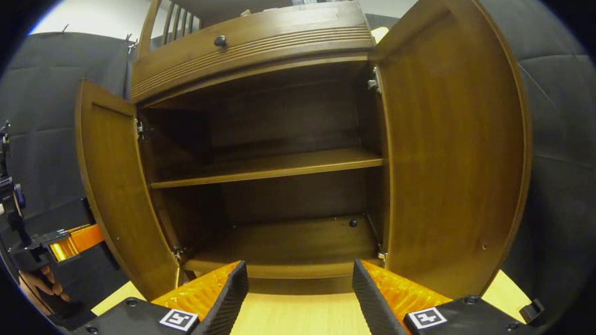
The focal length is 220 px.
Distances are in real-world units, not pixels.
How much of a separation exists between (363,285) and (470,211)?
117 mm

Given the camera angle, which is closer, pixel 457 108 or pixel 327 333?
pixel 457 108

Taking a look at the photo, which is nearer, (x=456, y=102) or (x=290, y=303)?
(x=456, y=102)

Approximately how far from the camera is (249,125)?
0.71m

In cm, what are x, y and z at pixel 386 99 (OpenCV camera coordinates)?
(14.3, -12.6, 31.1)

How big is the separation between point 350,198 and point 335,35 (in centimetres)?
61.1

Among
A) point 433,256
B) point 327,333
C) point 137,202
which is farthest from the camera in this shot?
point 137,202

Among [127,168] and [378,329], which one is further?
[127,168]

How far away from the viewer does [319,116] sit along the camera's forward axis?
0.68 metres

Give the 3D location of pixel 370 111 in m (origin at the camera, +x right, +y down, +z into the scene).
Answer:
(0.155, -0.137, 0.432)

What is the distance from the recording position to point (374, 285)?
0.319 feet

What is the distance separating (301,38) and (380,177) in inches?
13.56

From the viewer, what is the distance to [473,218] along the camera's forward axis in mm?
130

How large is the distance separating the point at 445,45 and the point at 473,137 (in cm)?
9.3

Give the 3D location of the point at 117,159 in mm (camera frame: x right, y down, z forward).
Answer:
(-406, -25, 357)

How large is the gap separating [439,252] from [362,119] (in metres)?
0.45

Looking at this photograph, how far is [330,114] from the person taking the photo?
671 mm

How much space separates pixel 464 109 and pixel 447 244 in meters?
0.15

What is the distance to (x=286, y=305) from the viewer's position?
43.3 cm

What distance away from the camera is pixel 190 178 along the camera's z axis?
0.46 meters

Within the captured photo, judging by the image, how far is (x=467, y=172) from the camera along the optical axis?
141mm

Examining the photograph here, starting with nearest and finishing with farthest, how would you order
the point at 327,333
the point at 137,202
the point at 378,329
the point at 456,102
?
the point at 378,329
the point at 456,102
the point at 327,333
the point at 137,202

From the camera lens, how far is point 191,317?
60mm
